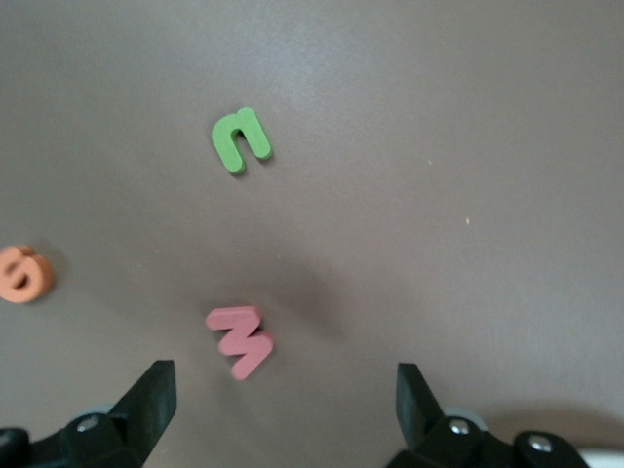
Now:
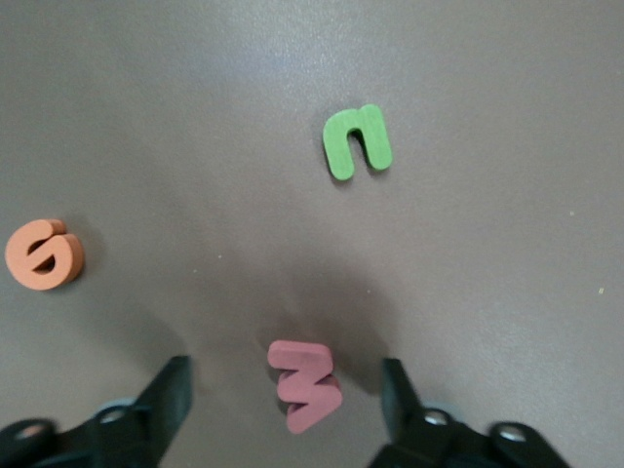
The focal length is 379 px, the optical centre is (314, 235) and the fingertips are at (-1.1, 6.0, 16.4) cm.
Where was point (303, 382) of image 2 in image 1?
[238, 338]
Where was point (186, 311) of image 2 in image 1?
[140, 299]
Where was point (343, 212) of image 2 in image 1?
[245, 196]
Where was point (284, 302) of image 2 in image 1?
[214, 277]
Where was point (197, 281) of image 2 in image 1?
[143, 273]
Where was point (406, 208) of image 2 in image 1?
[294, 184]
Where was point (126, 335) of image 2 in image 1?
[98, 327]
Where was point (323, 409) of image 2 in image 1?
[258, 356]
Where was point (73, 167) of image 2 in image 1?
[29, 201]
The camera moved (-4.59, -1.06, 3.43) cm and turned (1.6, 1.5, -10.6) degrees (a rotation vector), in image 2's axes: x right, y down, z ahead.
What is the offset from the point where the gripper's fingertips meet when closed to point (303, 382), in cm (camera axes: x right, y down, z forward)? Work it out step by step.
Match in image 1: (238, 338)
Lens distortion: small
Without the rotation = (238, 338) rotated by (-1.6, -1.5, 10.6) degrees = (208, 333)
Disparity in x = 208 - 303 = -95 px
Pixels from centre = 208 - 314 = -106 px
Depth = (focal length · move right - pixels from centre · move ahead) / disparity = (379 · (-4.59) - (-106) · 3.43) / (-95) = (-1739.61 - (-363.58)) / (-95) = -1376.03 / (-95) = 14.5 cm
Right of the camera = (x - centre x) · depth / focal length = (303 - 314) · 14.5 / 379 = -0.4 cm
Down from the camera = (y - centre y) · depth / focal length = (382 - 235) · 14.5 / 379 = 5.6 cm
Offset = (right, down, depth) - fingertips = (-0.4, 5.6, 14.5) - (-1.1, 6.0, 16.4) = (0.7, -0.4, -1.9) cm
Between the fingers? yes
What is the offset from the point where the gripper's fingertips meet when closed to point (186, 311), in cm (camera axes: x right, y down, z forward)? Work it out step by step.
Match in image 1: (140, 299)
Lens distortion: small
Without the rotation = (140, 299) rotated by (-1.6, -1.5, 10.6) degrees = (117, 276)
Disparity in x = 117 - 186 = -69 px
Pixels from centre = 117 - 314 = -197 px
Depth = (focal length · move right - pixels from centre · move ahead) / disparity = (379 · (-4.59) - (-197) · 3.43) / (-69) = (-1739.61 - (-675.71)) / (-69) = -1063.9 / (-69) = 15.4 cm
Right of the camera = (x - centre x) · depth / focal length = (186 - 314) · 15.4 / 379 = -5.2 cm
Down from the camera = (y - centre y) · depth / focal length = (311 - 235) · 15.4 / 379 = 3.1 cm
Offset = (right, down, depth) - fingertips = (-5.2, 3.1, 15.4) - (-1.1, 6.0, 16.4) = (-4.1, -2.9, -1.0) cm
Between the fingers? no
